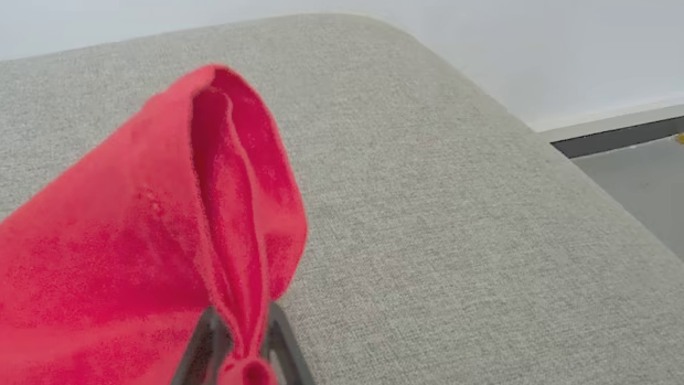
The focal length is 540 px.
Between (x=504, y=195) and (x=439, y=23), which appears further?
(x=439, y=23)

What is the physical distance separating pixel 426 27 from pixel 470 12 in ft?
0.180

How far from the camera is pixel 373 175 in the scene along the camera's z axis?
0.820 ft

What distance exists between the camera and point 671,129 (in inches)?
37.45

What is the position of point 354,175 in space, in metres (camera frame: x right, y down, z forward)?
(0.005, -0.007, 0.248)

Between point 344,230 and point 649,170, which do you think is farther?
point 649,170

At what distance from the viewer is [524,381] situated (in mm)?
176

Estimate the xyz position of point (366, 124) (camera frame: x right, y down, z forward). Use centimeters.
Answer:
(1.2, -3.4, 28.7)

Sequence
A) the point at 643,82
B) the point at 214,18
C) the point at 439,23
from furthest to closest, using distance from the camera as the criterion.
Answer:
the point at 643,82 > the point at 439,23 > the point at 214,18

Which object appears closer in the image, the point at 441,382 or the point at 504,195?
the point at 441,382

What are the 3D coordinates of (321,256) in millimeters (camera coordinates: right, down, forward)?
(-8, 24, 205)

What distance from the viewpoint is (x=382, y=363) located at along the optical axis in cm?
17.3

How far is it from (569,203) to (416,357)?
0.385ft

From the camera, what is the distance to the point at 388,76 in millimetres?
338

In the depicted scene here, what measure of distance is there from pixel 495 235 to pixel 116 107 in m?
0.198

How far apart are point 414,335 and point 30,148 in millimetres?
196

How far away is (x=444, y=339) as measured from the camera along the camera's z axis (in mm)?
184

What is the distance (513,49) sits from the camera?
2.348 ft

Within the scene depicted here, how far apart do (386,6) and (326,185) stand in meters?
0.421

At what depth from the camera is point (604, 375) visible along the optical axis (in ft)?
0.598

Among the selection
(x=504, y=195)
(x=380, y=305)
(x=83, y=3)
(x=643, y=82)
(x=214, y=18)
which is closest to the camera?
(x=380, y=305)

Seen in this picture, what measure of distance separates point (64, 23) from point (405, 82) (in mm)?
345

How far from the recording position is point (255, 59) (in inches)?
13.44
